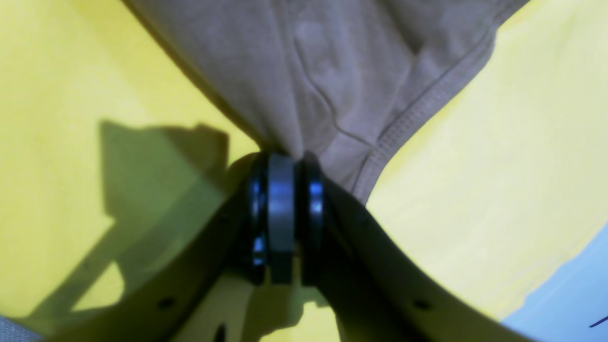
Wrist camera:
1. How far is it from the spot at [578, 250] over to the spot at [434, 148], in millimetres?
Best guess: 205 mm.
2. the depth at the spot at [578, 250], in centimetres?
It's about 26.1 cm away.
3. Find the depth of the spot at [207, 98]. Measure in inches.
I'd say 4.0 in.
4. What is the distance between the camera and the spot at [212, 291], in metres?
Approximately 0.061 m.
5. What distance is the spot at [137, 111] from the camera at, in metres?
Estimated at 0.097 m.
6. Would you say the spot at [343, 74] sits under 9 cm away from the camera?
no
